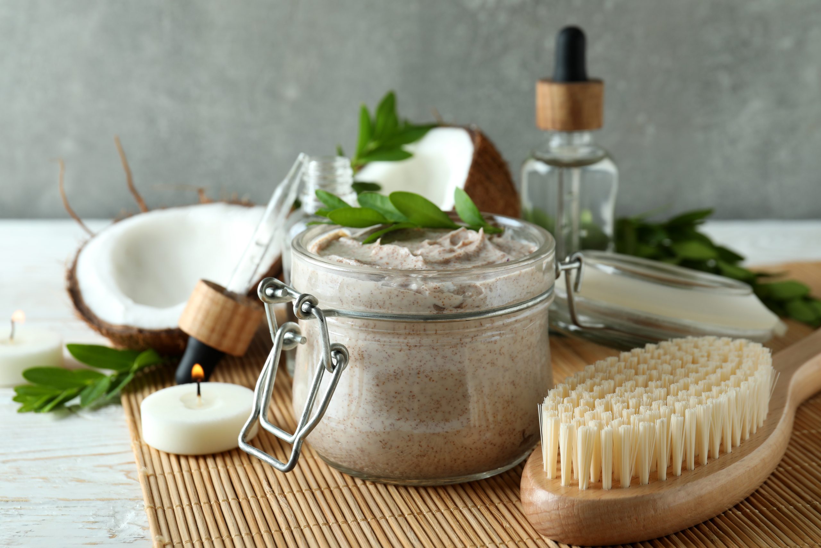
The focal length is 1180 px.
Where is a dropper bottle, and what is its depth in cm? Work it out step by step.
Location: (571, 156)
Endpoints: (567, 26), (574, 251)
Apparent size = √((574 - 567)² + (251 - 26)²) = 225 px
True size ≈ 10.4 cm
Depth = focal length · true size / apparent size = 1180 · 10.4 / 225 = 54.5 cm
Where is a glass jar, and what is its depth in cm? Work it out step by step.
Location: (429, 361)
Endpoints: (294, 401), (545, 329)
Apparent size = √((545 - 294)² + (401 - 329)²) = 261 px
True size ≈ 8.6 cm
Depth = focal length · true size / apparent size = 1180 · 8.6 / 261 = 38.9 cm
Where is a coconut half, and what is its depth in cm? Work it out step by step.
Location: (157, 269)
Endpoints: (80, 316), (263, 209)
Apparent size = √((263 - 80)² + (316 - 209)²) = 212 px
True size ≈ 9.7 cm
Depth = focal length · true size / apparent size = 1180 · 9.7 / 212 = 54.0 cm
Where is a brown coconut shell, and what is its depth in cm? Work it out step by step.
Location: (136, 334)
Endpoints: (80, 317), (281, 271)
Apparent size = √((281 - 80)² + (317 - 271)²) = 206 px
True size ≈ 8.6 cm
Depth = focal length · true size / apparent size = 1180 · 8.6 / 206 = 49.3 cm
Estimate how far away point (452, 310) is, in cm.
38.1
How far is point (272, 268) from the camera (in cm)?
50.4
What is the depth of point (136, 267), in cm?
53.8
